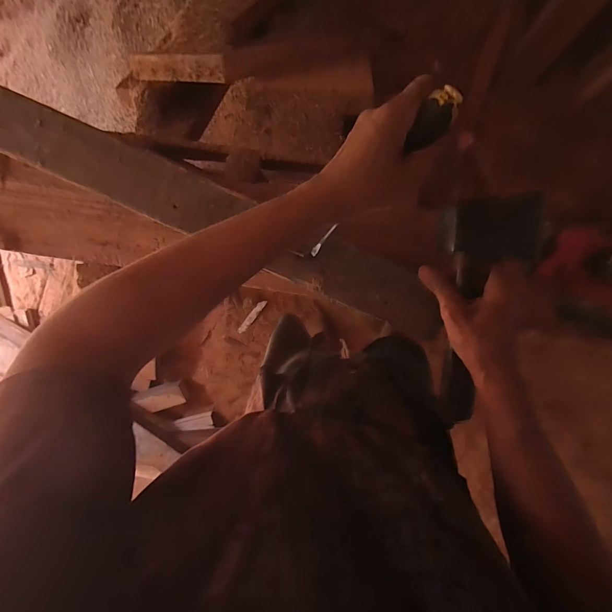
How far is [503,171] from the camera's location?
1.057 meters

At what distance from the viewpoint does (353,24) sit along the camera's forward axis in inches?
32.54

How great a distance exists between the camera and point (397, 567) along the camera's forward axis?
0.188 metres

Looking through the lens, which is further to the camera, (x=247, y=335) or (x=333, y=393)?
(x=247, y=335)

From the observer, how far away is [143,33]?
2.917 ft

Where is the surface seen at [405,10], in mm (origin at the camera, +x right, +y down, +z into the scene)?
(249, -741, 813)

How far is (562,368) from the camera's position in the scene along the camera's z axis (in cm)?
128.6

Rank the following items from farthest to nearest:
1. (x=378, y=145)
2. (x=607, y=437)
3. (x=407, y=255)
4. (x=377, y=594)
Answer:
1. (x=607, y=437)
2. (x=407, y=255)
3. (x=378, y=145)
4. (x=377, y=594)

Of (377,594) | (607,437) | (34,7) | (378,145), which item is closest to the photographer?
(377,594)

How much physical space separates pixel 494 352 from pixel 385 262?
0.144m

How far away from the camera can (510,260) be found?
350 mm

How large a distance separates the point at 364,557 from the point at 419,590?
31mm

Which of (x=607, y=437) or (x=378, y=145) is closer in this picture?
(x=378, y=145)

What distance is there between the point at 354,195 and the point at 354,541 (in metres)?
0.247

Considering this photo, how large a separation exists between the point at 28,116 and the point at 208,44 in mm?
277

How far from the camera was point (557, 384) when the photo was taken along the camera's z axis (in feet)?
4.288

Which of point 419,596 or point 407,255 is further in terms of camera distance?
point 407,255

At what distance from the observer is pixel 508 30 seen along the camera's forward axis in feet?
2.802

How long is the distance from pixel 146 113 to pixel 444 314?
585 millimetres

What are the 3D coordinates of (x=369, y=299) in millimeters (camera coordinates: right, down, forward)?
(76, -7, 388)

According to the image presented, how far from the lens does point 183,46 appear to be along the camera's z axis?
0.503 meters

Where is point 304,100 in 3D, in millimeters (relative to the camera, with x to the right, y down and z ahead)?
(-2, -299, 473)

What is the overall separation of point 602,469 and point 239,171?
66.14 inches
